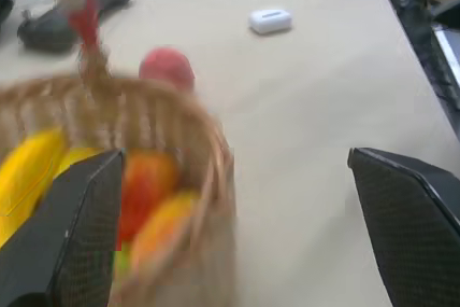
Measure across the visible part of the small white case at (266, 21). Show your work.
Physical span ~ 5.6 cm
Opposite edges: (249, 23), (291, 19)
Span in the image = sqrt((291 - 249)**2 + (23 - 19)**2) = 42 px
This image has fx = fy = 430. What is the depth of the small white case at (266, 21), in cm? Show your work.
Depth = focal length * physical span / span in the image = 430 * 5.6 / 42 = 57.3 cm
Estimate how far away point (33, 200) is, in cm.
26.7
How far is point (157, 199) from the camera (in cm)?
26.9
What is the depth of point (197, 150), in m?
0.25
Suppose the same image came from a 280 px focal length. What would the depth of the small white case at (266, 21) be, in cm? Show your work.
Depth = focal length * physical span / span in the image = 280 * 5.6 / 42 = 37.3 cm
